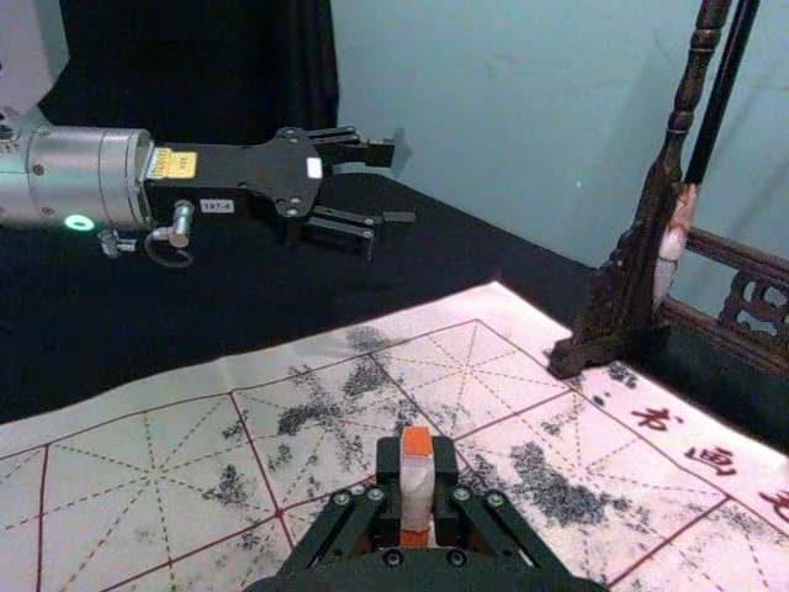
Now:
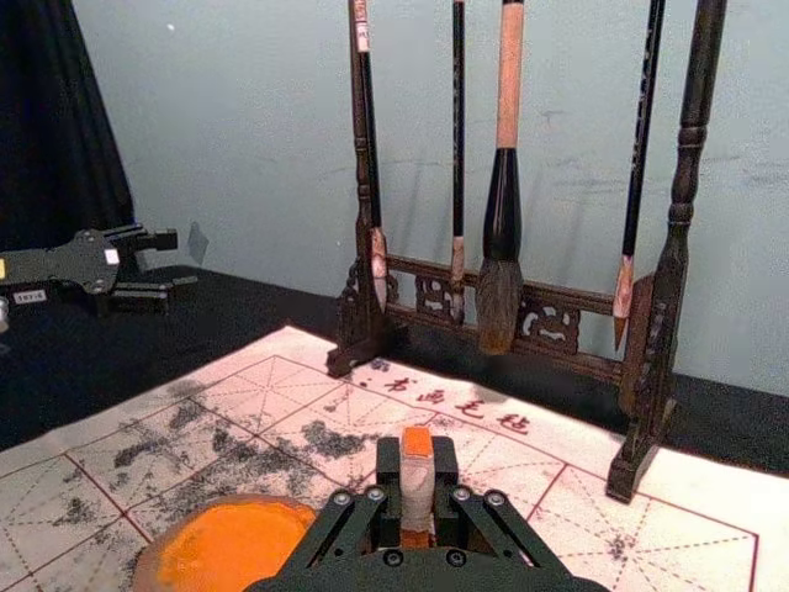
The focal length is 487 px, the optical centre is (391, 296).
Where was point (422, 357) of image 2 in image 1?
[686, 377]
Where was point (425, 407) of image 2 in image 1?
[704, 477]
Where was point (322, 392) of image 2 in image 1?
[539, 398]
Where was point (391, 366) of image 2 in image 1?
[639, 382]
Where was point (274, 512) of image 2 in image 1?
out of view
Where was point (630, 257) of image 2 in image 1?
out of view
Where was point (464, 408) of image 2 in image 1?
[776, 504]
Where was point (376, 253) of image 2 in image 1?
[678, 223]
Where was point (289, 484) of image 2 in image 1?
hidden
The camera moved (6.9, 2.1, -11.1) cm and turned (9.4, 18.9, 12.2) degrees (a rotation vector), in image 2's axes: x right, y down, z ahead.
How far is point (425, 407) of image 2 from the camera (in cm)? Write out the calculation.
In image 1: (704, 477)
Lens distortion: small
Corrected for the turn = (704, 477) rotated by (-9.4, -18.9, -12.2) degrees = (558, 489)
Disparity in x = 558 - 425 = 133 px
Pixels from centre = 558 - 391 = 167 px
Depth = (focal length · move right - pixels from centre · move ahead) / disparity = (487 · 6.9 - 167 · (-11.1)) / 133 = (3360.3 - (-1853.7)) / 133 = 5214 / 133 = 39.2 cm
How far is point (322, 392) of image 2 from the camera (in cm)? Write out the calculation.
In image 1: (539, 398)
Lens distortion: small
Corrected for the turn = (539, 398) rotated by (-9.4, -18.9, -12.2) degrees = (404, 461)
Disparity in x = 404 - 322 = 82 px
Pixels from centre = 404 - 391 = 13 px
Depth = (focal length · move right - pixels from centre · move ahead) / disparity = (487 · 6.9 - 13 · (-11.1)) / 82 = (3360.3 - (-144.3)) / 82 = 3504.6 / 82 = 42.7 cm
